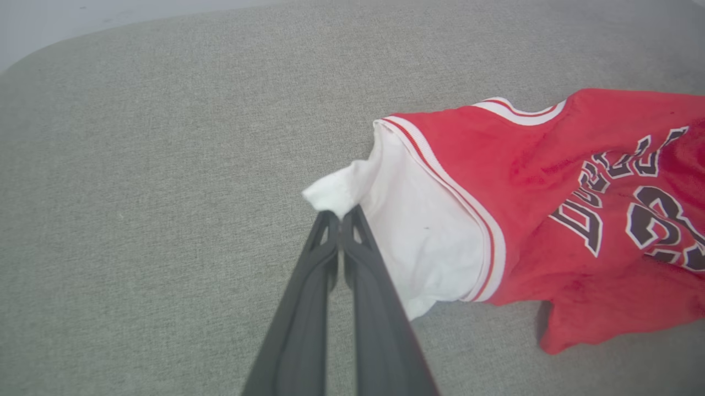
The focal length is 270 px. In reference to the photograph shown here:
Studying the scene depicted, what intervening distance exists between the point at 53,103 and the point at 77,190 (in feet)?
0.405

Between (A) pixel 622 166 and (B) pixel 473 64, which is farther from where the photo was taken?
(B) pixel 473 64

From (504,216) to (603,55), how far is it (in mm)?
295

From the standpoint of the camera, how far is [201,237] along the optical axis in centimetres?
19.5

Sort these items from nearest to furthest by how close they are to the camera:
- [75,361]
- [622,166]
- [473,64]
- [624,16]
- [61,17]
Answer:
[75,361] → [622,166] → [473,64] → [624,16] → [61,17]

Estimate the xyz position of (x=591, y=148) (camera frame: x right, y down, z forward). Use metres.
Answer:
(0.195, -0.033, 0.209)

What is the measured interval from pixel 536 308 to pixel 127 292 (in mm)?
291

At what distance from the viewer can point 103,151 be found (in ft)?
0.735

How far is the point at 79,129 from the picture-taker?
0.235 meters

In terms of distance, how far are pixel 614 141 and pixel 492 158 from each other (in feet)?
0.372

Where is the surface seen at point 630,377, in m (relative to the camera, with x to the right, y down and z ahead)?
(0.204, 0.138, 0.177)

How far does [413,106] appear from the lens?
0.823 feet

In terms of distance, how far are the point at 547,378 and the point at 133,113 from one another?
0.401 metres

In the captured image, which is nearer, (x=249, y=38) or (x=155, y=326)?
(x=155, y=326)

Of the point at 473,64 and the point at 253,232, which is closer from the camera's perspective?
the point at 253,232

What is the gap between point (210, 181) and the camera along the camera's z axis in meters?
0.213

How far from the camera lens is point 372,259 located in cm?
7.4

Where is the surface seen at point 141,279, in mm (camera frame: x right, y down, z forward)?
(-147, 64, 183)

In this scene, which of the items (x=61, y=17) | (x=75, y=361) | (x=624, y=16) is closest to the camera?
(x=75, y=361)

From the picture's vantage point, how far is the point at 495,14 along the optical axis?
13.03 inches

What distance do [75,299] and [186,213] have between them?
0.305 ft

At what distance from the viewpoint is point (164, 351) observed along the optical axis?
0.168m

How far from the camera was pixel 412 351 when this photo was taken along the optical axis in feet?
0.176
